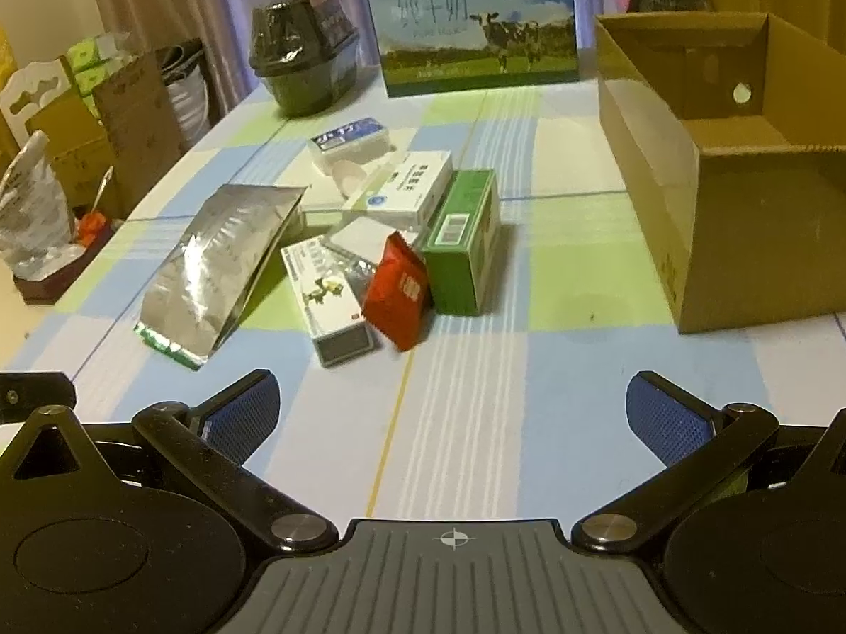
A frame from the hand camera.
<question>Seen through the back of a slide of this image, which side holds the open cardboard box at (774, 176), left or right?</question>
<answer>Left.</answer>
<question>Centered and lined up on top of the dark bowl-shaped container at (303, 56), would the red packet at (400, 300) extend past both ends of it?</question>
<answer>No.</answer>
<question>If the open cardboard box at (774, 176) were shoved to the right across the picture, would it head toward the middle or the edge?</question>
<answer>The edge.</answer>
